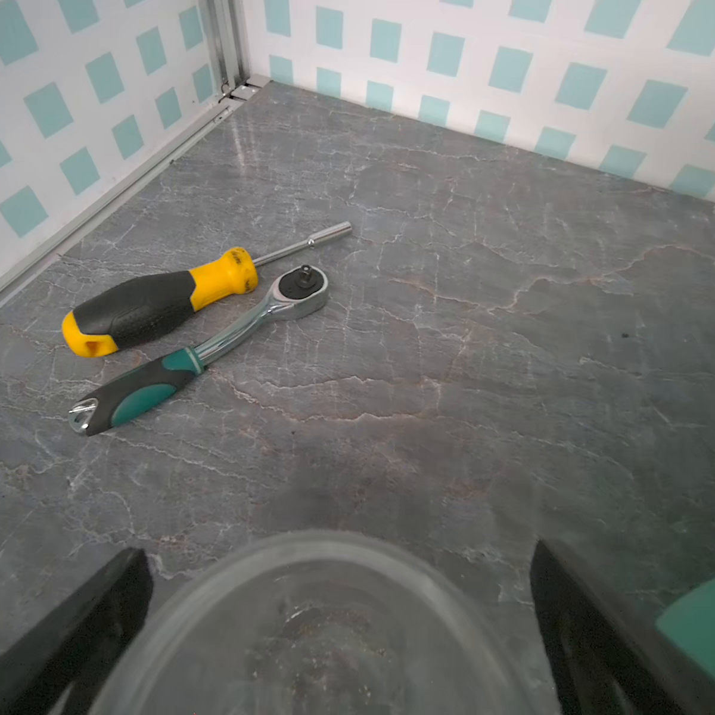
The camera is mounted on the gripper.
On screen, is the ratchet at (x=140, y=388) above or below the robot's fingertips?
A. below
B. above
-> B. above
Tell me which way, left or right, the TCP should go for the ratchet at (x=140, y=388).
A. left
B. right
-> A. left
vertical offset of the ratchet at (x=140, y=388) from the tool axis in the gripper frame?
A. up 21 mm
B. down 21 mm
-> B. down 21 mm
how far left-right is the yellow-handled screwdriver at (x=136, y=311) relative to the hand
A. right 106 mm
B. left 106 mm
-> B. left 106 mm
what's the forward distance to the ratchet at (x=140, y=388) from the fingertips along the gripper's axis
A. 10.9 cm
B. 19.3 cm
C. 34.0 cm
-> A. 10.9 cm
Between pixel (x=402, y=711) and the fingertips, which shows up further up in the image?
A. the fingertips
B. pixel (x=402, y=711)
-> A. the fingertips
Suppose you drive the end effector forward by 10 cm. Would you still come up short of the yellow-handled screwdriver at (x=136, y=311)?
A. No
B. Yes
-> B. Yes
